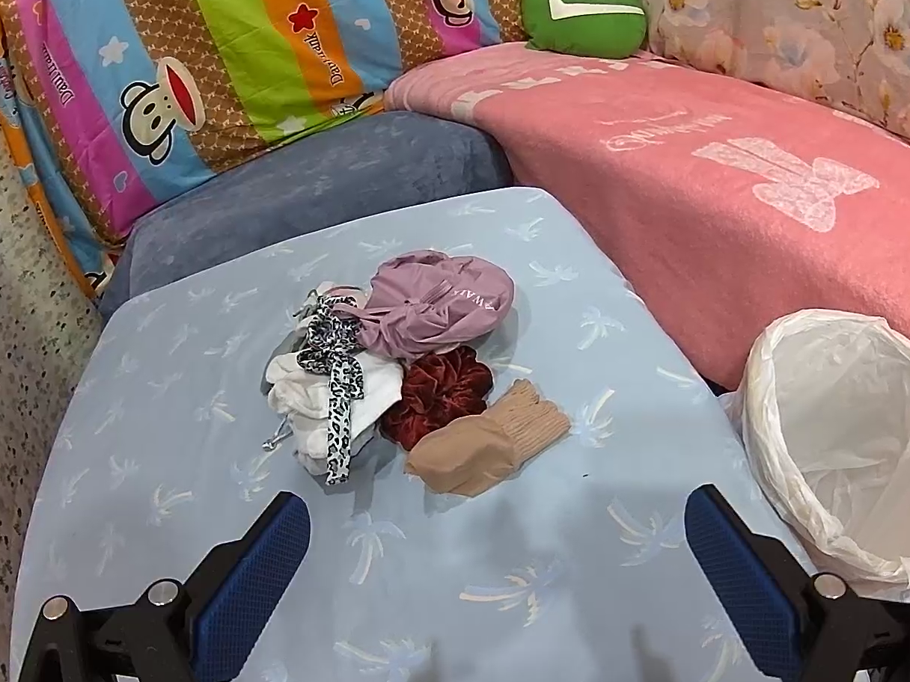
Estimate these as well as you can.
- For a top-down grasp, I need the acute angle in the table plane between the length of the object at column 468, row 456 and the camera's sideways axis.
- 37 deg.
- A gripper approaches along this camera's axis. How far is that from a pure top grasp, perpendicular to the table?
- 48 deg.
